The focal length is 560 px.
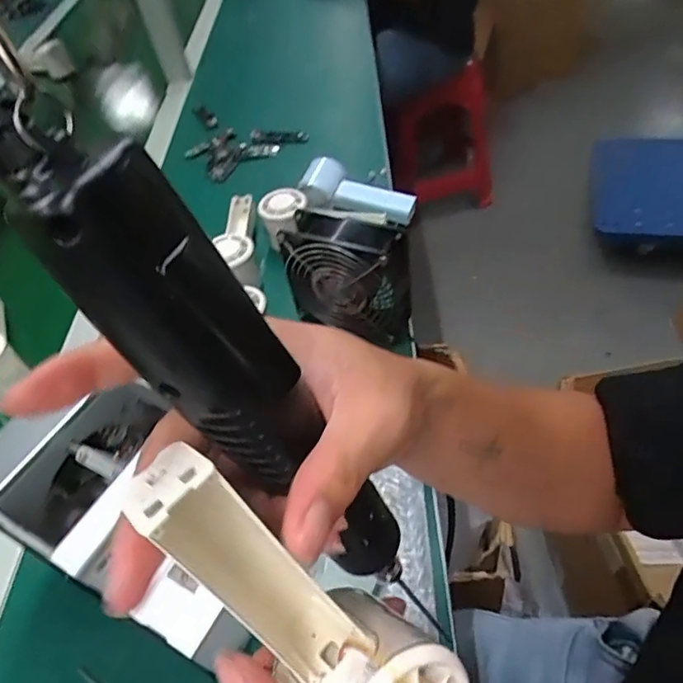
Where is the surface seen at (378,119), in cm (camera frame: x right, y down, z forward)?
(6.2, -37.7, 94.6)

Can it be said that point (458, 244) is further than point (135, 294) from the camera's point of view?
Yes

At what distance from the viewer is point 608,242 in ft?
4.41

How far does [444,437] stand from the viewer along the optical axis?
27.1cm

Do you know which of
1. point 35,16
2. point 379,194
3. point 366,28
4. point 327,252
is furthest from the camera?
point 35,16

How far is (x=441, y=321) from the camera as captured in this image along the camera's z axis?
1629mm

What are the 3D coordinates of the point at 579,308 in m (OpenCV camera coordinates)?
(0.600, -0.082, 1.405)

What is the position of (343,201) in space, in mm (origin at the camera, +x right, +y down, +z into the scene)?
(3, -173, 688)

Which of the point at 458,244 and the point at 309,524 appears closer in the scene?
the point at 309,524

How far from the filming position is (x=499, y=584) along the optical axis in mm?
702

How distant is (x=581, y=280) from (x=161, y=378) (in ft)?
4.49

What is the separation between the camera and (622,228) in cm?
148.9

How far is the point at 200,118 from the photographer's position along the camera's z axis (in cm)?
95.2

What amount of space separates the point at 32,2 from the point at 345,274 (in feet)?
5.30

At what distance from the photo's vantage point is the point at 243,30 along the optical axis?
1.49 meters

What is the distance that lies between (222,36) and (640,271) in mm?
1240

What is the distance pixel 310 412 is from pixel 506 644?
1.500 feet

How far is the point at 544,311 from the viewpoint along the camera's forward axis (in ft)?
4.84

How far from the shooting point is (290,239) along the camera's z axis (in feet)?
1.73

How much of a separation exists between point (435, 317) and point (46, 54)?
1.14 meters

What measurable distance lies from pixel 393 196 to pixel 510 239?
2.856 feet

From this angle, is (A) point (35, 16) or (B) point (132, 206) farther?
(A) point (35, 16)

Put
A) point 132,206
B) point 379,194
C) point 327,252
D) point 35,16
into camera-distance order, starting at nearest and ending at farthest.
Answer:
point 132,206 < point 327,252 < point 379,194 < point 35,16
